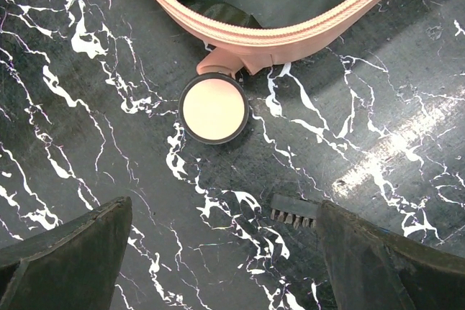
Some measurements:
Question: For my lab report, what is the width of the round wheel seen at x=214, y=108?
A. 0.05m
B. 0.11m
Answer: A

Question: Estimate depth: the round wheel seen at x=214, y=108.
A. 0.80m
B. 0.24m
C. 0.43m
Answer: B

